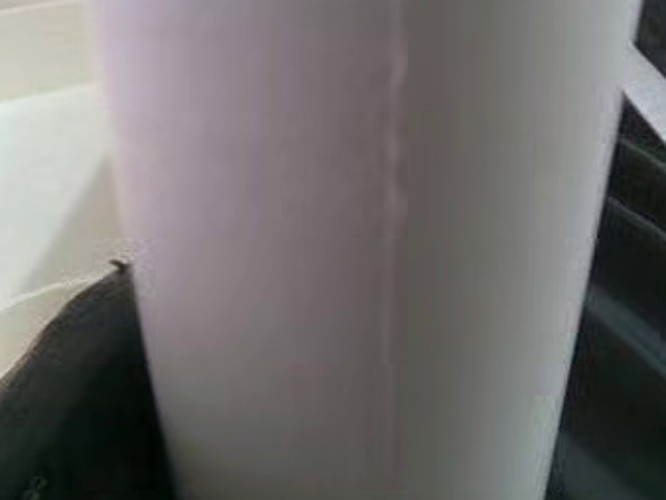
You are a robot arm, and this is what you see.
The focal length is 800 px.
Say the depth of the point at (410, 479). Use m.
0.061 metres or so.
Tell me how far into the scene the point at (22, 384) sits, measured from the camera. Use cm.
Roughly 7.0 centimetres from the viewpoint.
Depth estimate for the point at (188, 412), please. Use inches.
The point at (188, 412) sits about 2.6 inches away.
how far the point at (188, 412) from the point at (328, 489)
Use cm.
Approximately 1.3 centimetres.
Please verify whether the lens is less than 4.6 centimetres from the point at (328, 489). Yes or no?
No.
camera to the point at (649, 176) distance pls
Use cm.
The point at (649, 176) sits about 28.2 centimetres away.
